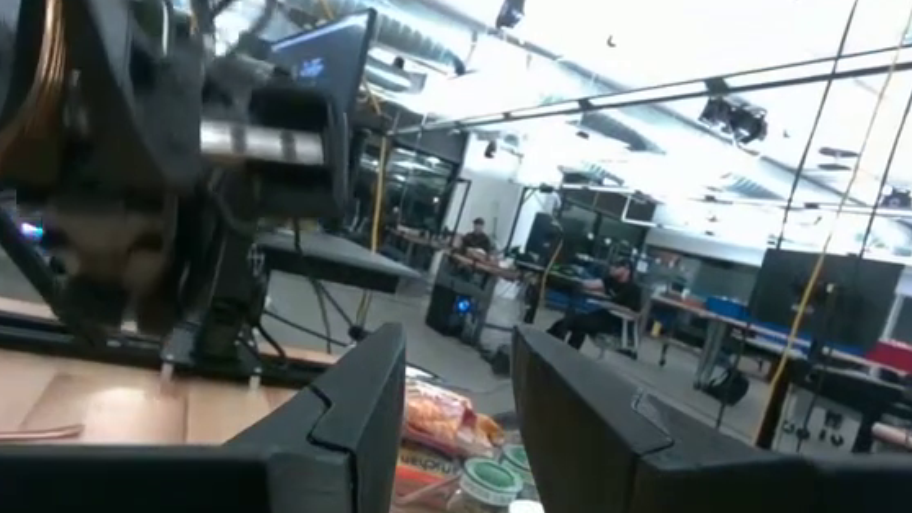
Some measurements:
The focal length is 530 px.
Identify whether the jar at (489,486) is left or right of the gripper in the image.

Confirmed: right.

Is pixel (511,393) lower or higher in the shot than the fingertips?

In the shot, pixel (511,393) appears lower than the fingertips.

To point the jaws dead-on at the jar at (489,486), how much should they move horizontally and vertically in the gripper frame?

You'd move 1.5 inches to the right and 8.3 inches down.

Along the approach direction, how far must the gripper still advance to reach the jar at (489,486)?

6.9 inches in the pointing direction.

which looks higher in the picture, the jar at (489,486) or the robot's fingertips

The robot's fingertips are higher in the picture.

